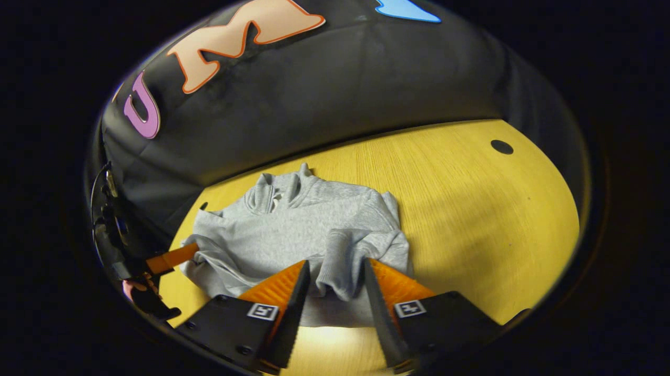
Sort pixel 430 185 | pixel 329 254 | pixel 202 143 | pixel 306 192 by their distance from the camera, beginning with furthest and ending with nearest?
pixel 202 143 → pixel 306 192 → pixel 430 185 → pixel 329 254

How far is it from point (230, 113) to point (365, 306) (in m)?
0.40

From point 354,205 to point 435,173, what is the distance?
0.13m

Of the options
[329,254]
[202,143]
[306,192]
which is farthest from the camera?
[202,143]

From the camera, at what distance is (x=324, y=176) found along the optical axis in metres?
0.30

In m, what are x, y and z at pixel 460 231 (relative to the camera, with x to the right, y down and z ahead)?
(0.139, 0.054, 0.142)

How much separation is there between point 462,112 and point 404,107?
0.508 feet

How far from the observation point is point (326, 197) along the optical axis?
0.774 ft

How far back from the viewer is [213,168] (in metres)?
0.40

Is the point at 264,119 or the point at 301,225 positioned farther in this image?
the point at 264,119

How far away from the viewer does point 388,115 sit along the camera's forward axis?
0.30 meters

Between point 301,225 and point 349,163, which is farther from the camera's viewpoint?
point 349,163

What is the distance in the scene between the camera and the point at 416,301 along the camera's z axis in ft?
0.20

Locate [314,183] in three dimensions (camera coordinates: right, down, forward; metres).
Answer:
(-0.031, -0.009, 0.260)

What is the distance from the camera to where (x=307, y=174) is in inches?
11.63

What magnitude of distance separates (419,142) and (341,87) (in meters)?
0.18

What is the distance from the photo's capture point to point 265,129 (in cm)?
31.3

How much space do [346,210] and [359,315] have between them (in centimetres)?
13.4

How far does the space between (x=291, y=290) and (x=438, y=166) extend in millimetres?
254

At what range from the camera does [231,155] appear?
0.37 metres

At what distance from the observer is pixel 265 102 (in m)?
0.25

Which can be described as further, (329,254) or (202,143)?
(202,143)

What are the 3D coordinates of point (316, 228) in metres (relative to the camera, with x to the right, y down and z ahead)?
(-0.022, 0.055, 0.199)
